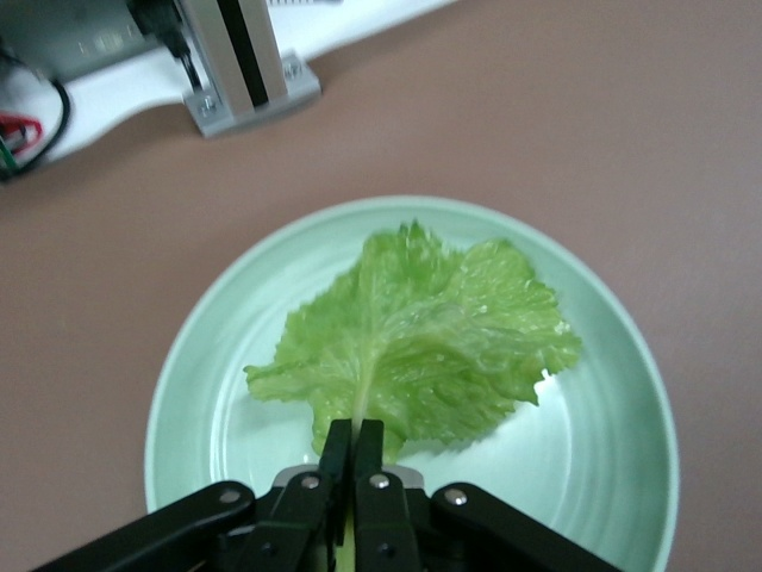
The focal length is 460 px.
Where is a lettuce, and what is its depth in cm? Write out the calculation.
Position in the image: (426, 340)
Opposite edges: (317, 450), (522, 254)
Size in the image = sqrt((522 - 317)^2 + (450 - 254)^2) = 284 px
Physical size ≈ 10.8 cm
Depth = focal length * physical size / size in the image = 460 * 10.8 / 284 = 17.5 cm
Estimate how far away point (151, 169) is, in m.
0.271
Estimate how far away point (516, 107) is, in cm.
28.3
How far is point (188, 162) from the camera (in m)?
0.272
